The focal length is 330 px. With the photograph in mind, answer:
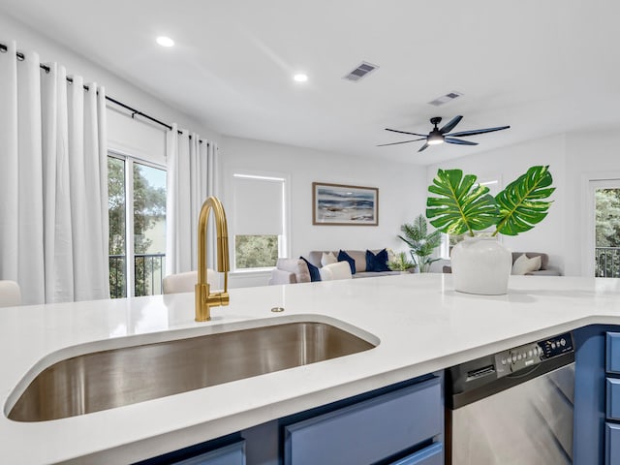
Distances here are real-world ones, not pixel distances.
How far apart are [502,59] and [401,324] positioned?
2.90m

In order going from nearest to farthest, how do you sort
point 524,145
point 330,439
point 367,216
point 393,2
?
1. point 330,439
2. point 393,2
3. point 524,145
4. point 367,216

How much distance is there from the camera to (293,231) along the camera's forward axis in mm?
5570

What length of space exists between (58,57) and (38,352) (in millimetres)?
2825

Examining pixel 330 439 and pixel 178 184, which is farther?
pixel 178 184

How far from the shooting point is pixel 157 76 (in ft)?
10.2

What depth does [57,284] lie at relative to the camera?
7.88 ft

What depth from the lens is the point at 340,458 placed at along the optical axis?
60 cm

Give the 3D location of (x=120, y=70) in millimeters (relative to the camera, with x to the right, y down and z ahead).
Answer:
(-1740, -1491, 2996)

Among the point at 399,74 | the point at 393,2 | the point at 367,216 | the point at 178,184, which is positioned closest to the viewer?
the point at 393,2

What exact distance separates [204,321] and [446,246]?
6666 mm

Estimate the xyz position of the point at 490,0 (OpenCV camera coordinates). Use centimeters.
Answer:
(115, -147, 207)

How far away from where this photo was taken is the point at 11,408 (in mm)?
523

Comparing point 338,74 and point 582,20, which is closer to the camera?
point 582,20

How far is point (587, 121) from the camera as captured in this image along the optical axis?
4.28 metres

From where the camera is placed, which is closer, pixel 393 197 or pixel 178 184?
pixel 178 184

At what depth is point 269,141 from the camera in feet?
17.6

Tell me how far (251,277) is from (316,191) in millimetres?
1900

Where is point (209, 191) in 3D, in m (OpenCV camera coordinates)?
(-1.39, -0.57, 4.54)

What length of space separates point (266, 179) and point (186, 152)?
1.63 metres

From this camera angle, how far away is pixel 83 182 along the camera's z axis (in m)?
2.60

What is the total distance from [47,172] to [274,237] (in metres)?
3.46

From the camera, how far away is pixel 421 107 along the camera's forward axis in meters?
3.83
